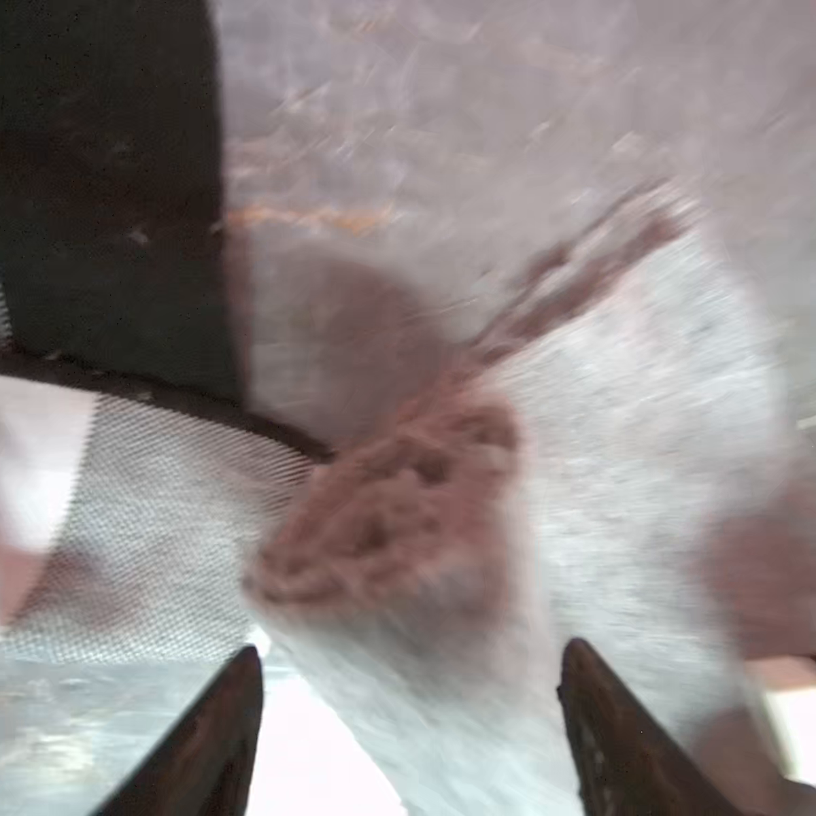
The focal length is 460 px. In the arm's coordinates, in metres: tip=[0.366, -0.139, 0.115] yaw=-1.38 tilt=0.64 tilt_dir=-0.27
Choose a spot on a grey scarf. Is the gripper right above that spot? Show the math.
Grey scarf: at (614, 423)
Spot straight below the gripper: (337, 557)
Offset right in the image ≈ 0.142 m
Offset up in the image ≈ 0.054 m
Image right, in the arm's axes = (cos(yaw), sin(yaw)) = (cos(-1.38), sin(-1.38)) = (0.190, -0.982)
Image up, in the arm's axes = (-sin(yaw), cos(yaw)) = (0.982, 0.190)
Move = offset right × image right + offset up × image up = 0.142 × (0.190, -0.982) + 0.054 × (0.982, 0.190) = (0.080, -0.129) m
Goal = tip + move = (0.366, -0.139) + (0.080, -0.129) = (0.446, -0.268) m
Distance to move = √(0.080² + (-0.129)²) = 0.152 m
Lined up (within 0.02 m)? 0.152 ≥ 0.02, so no
